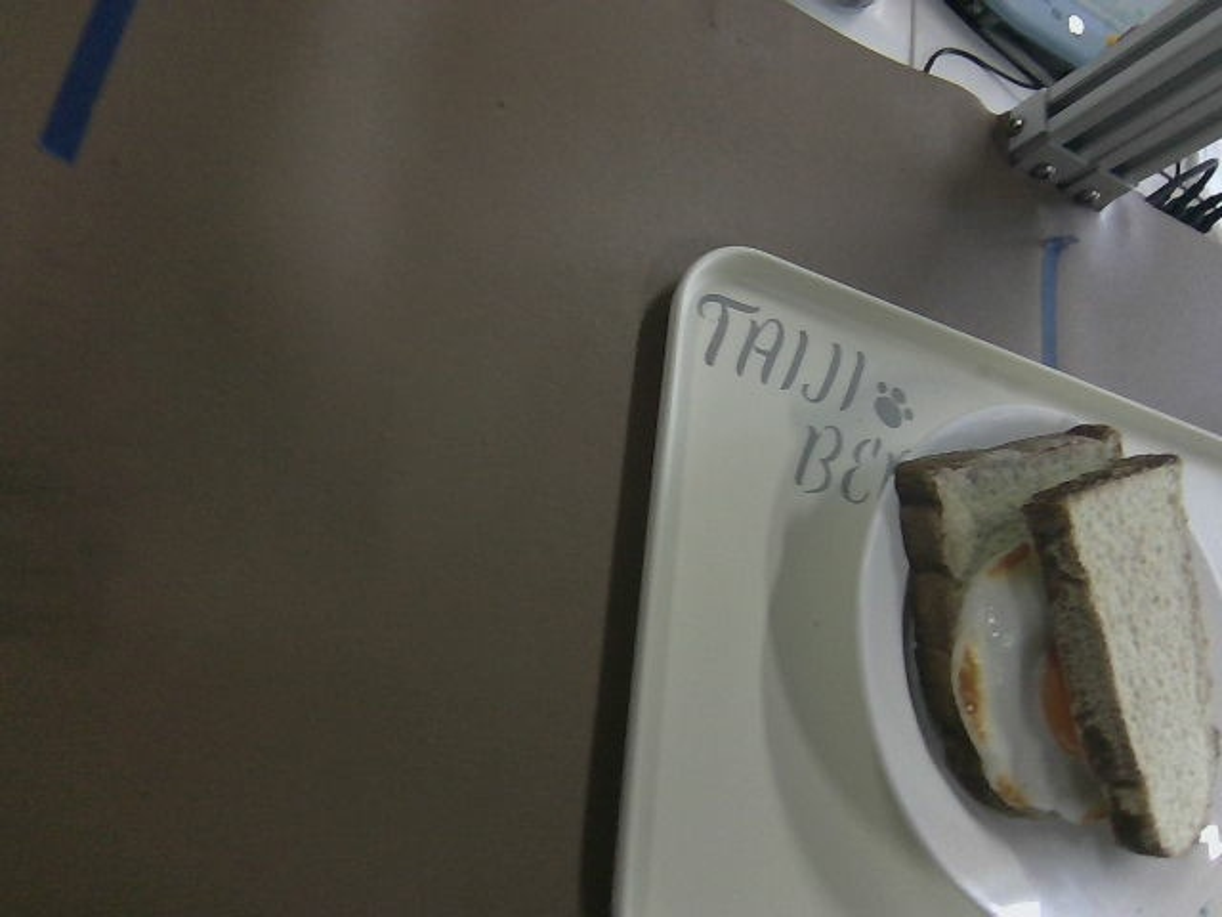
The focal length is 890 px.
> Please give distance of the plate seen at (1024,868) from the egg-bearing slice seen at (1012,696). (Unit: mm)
67 millimetres.
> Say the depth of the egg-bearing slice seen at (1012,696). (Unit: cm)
31.8 centimetres.
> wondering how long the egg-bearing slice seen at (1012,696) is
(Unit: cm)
9.0 centimetres.
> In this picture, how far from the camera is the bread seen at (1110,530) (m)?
0.316 metres.
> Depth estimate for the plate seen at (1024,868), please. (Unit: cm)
32.6 centimetres.
